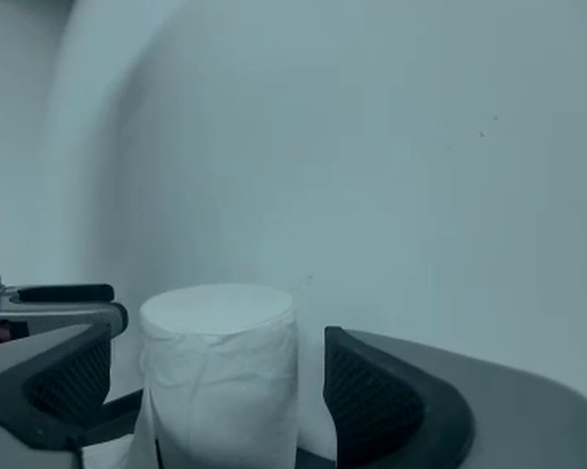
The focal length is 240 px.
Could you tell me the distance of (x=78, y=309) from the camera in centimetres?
11.8

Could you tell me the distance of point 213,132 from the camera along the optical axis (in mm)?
158

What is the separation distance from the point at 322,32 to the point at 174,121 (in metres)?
0.140

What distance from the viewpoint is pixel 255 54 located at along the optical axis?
0.455 feet

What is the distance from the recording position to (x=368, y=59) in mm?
109

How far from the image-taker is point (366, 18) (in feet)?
0.348

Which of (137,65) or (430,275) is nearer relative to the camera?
(430,275)

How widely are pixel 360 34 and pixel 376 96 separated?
0.039m

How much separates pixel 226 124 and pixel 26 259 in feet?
3.328

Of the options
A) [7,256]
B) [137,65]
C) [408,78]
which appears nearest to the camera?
[408,78]

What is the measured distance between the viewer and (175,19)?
176 mm

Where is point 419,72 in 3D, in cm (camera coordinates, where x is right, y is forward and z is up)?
(6.4, 10.0, 7.2)

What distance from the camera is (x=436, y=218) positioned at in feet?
0.341

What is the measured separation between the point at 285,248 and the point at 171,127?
152 mm

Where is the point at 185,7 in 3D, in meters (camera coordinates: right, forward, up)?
(-0.093, 0.169, 0.238)

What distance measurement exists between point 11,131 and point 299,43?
1.149 meters

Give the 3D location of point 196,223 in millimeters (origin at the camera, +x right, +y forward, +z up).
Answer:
(-72, 171, 8)

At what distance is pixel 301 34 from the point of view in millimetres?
123

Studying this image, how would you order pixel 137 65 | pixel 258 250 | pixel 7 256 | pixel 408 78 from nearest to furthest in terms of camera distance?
pixel 408 78 → pixel 258 250 → pixel 137 65 → pixel 7 256

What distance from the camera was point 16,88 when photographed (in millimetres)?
440

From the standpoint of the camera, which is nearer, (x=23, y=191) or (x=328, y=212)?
(x=328, y=212)

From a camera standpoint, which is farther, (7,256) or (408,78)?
(7,256)

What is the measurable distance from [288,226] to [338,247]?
0.029 metres
